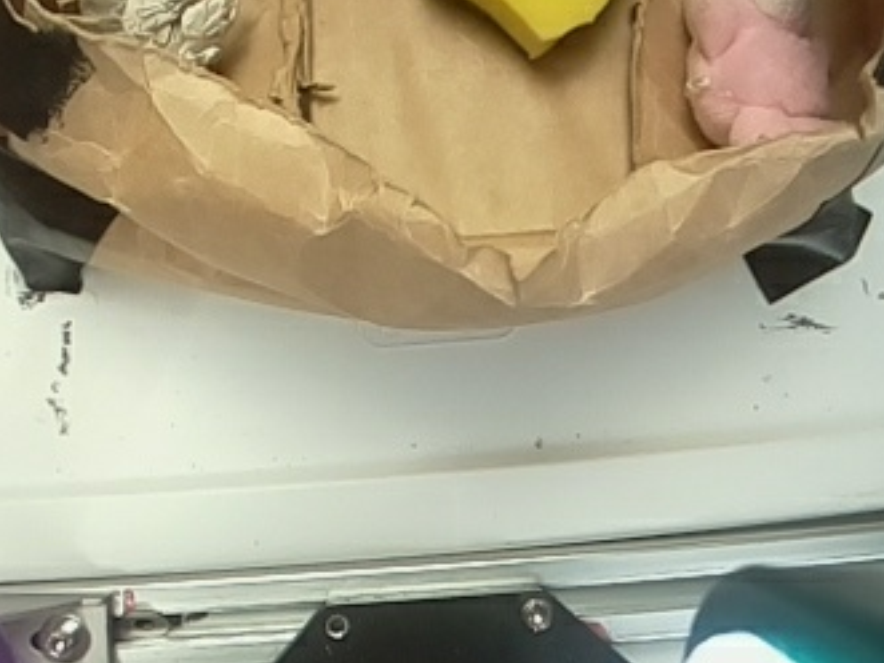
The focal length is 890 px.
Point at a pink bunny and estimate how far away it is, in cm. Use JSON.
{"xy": [754, 65], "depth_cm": 24.7}
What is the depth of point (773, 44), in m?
0.246
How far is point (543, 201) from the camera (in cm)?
27.7
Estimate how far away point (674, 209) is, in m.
0.166
